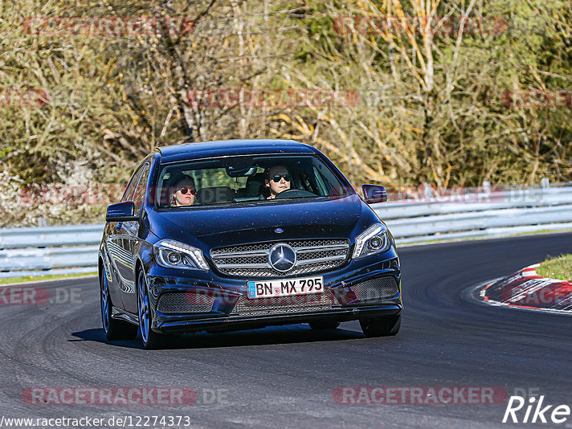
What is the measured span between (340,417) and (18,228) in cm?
2901

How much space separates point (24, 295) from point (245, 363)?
17606mm

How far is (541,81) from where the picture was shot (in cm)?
6924

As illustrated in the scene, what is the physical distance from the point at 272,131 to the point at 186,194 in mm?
39550

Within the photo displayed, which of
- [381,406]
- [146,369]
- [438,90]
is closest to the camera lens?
[381,406]

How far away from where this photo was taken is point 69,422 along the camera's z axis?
1234cm

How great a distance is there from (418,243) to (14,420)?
35.0 metres

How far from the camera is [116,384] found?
14.8 metres

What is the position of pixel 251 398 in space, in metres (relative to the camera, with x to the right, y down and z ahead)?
(-0.20, 1.04, 13.14)

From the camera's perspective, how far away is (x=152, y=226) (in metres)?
18.1

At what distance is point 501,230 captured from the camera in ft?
161

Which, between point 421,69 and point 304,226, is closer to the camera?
point 304,226

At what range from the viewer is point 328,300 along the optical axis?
17.0m

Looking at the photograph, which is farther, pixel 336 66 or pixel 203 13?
pixel 336 66

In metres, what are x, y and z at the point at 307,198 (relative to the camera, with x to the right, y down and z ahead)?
(0.17, -0.13, 18.97)

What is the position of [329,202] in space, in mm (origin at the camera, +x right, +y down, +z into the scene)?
(348, -93, 18406)

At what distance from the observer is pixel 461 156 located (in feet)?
224

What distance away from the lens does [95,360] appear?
17517mm

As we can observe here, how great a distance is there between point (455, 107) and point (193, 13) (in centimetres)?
1569

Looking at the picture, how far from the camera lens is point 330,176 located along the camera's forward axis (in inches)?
784

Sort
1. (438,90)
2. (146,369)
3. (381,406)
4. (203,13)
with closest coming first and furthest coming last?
(381,406) → (146,369) → (203,13) → (438,90)

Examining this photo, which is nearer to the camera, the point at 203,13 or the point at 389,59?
the point at 203,13

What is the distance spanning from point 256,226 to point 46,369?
1.86 meters
